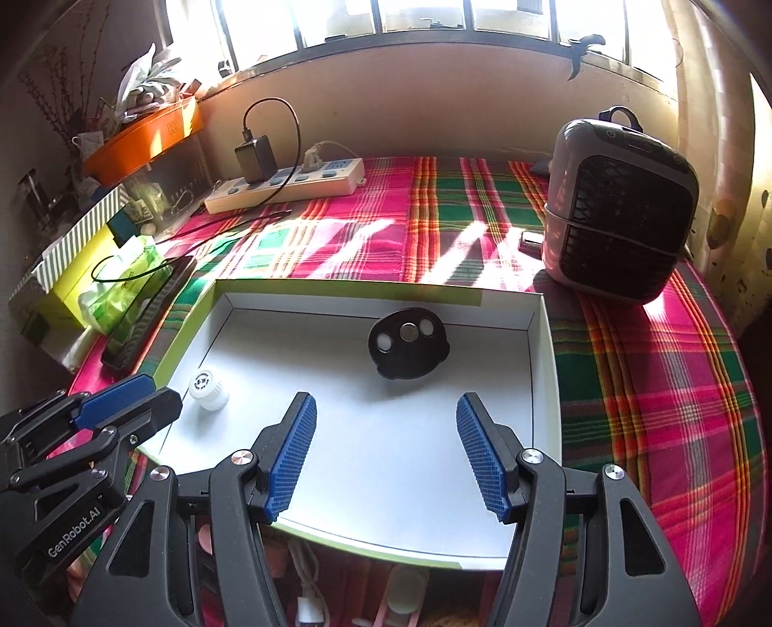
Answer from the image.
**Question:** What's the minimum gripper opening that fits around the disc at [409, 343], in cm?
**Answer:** 4.6 centimeters

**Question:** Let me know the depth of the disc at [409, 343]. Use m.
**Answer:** 0.169 meters

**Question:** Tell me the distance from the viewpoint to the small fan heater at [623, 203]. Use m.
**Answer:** 0.130 meters

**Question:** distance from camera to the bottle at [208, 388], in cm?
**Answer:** 16.4 centimeters

